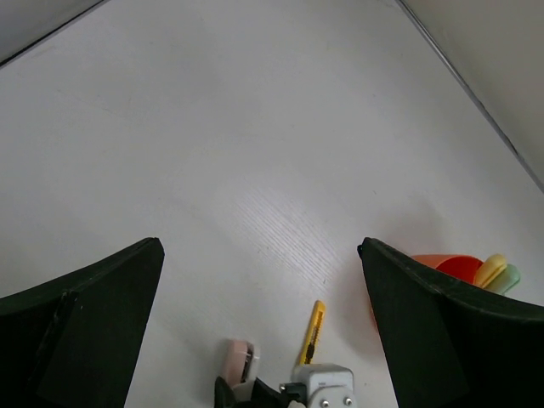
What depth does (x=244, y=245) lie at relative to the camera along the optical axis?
398mm

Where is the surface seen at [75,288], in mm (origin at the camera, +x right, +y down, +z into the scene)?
(-53, 21, 88)

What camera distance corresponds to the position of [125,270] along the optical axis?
11.3 cm

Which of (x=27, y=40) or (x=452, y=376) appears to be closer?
(x=452, y=376)

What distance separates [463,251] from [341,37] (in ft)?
1.243

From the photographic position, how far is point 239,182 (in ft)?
1.327

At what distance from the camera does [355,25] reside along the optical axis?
499 mm

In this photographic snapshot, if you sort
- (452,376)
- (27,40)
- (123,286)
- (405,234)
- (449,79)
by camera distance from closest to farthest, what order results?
(452,376) → (123,286) → (27,40) → (405,234) → (449,79)

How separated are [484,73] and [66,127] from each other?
627 mm

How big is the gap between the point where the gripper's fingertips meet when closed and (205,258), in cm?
24.5

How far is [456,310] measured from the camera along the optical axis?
7.3 centimetres

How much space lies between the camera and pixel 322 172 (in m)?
0.448

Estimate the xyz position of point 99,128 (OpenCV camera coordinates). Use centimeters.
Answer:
(-18.9, -8.6, 35.5)

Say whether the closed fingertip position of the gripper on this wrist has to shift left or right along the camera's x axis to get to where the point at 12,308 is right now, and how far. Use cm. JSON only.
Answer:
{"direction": "left", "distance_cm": 5.2}

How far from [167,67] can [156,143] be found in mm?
93

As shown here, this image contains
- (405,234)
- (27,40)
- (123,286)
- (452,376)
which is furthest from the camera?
(405,234)

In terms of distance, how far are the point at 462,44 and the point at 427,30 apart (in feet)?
0.206

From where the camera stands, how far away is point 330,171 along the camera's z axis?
0.452m

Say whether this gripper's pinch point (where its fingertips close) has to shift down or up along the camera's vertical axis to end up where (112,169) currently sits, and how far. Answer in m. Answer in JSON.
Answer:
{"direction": "up", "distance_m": 0.058}

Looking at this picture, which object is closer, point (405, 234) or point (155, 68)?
point (155, 68)

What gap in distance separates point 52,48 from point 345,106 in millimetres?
360

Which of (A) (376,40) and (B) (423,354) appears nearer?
(B) (423,354)

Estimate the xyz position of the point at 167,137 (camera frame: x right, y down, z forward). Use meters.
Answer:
(-0.123, -0.082, 0.380)

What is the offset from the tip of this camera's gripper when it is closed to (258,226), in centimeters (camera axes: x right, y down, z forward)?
(-1.3, 0.5, 25.8)

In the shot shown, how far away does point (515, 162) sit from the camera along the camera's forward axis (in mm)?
594

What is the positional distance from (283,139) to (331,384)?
294mm

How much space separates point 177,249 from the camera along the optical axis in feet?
1.214
